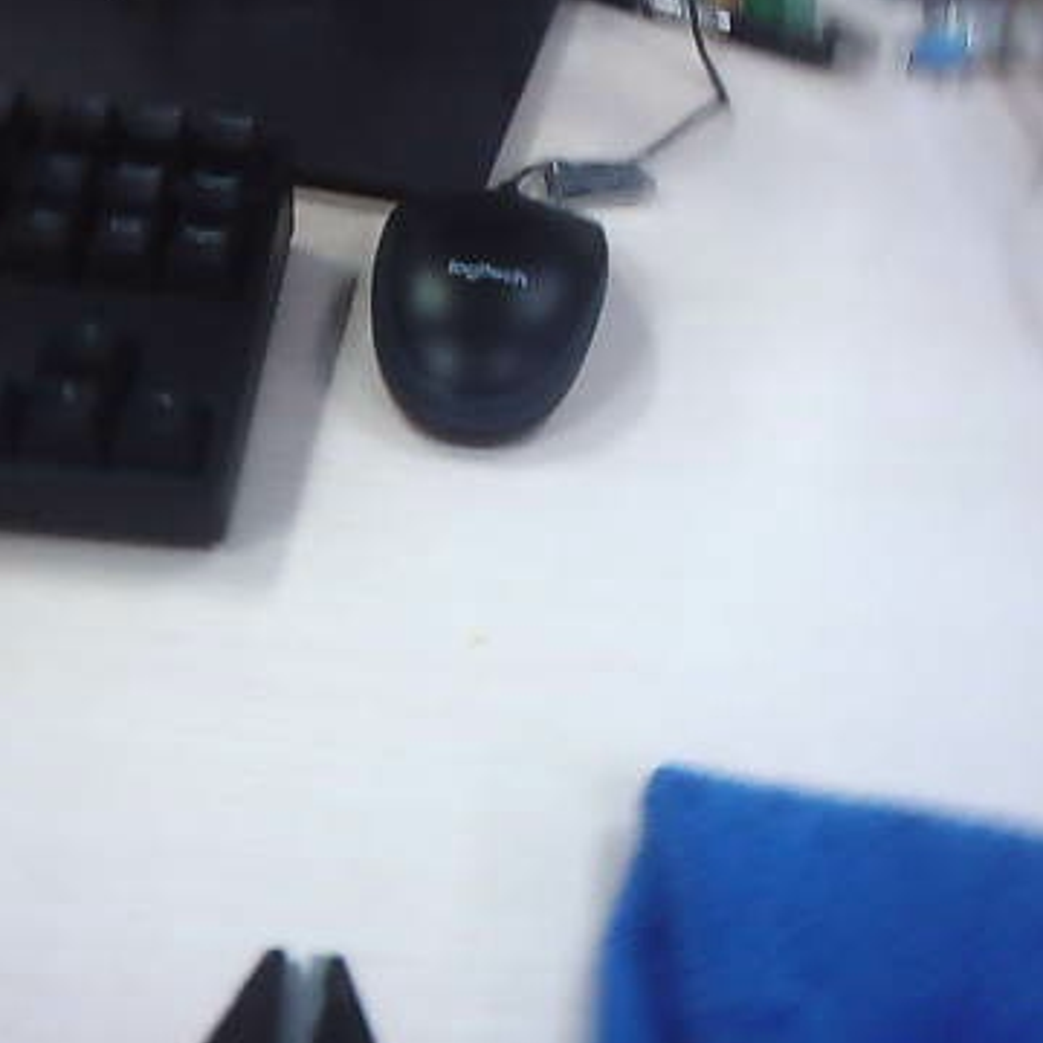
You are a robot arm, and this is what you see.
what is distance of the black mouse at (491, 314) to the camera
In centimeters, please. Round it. 32 cm
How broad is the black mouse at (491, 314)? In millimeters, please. 60 mm
